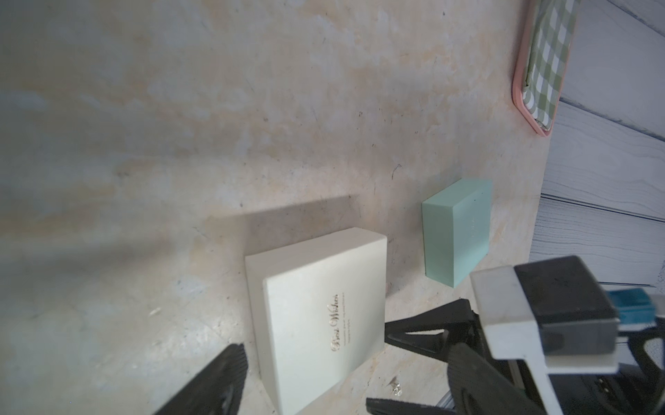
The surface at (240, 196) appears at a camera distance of 14 centimeters.
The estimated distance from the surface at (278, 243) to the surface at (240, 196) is 4 centimeters.
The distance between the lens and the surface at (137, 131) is 10 centimeters.
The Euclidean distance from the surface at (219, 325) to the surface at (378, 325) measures 11 centimeters.
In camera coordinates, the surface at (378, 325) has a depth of 18 centimeters.
